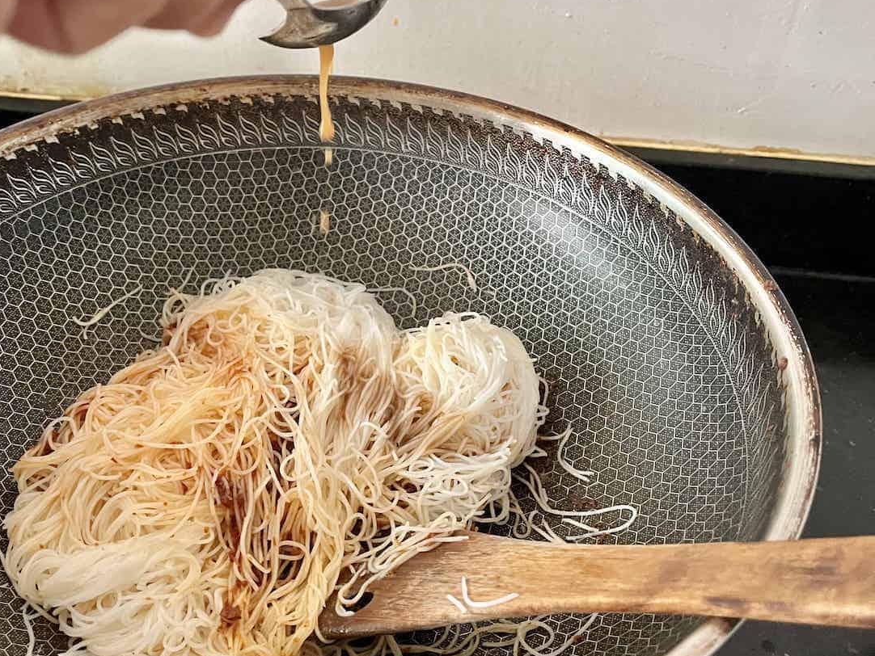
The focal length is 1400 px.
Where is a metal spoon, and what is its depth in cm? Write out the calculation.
Location: (320, 15)
Opposite edges: (262, 38), (385, 4)
Size in the image = √((385 − 262)² + (38 − 4)²) = 128 px
Physical size ≈ 4.3 cm
Distance from the camera = focal length × physical size / size in the image = 1400 × 4.3 / 128 = 47.0 cm
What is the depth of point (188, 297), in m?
0.54
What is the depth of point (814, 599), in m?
0.37
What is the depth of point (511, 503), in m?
0.51
